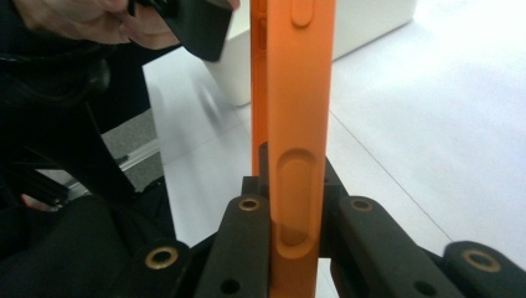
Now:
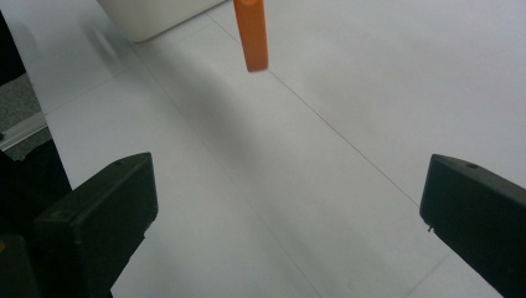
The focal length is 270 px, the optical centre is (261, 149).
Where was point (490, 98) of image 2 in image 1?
out of view
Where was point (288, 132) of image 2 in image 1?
hidden
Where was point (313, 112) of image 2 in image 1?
[403, 190]
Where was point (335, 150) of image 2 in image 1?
[428, 239]
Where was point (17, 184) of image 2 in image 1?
[137, 217]
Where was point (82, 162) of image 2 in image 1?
[185, 211]
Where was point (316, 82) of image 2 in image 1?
[409, 157]
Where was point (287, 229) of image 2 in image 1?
out of view
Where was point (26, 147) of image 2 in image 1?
[142, 167]
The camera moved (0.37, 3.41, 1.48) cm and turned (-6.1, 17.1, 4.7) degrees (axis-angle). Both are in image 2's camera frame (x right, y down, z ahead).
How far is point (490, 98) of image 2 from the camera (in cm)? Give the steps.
Same point in image 1: out of view, so can't triangulate
Depth ≈ 22.3 cm
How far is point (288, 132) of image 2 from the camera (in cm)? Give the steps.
Same point in image 1: hidden, so can't triangulate
Depth ≈ 22.6 cm
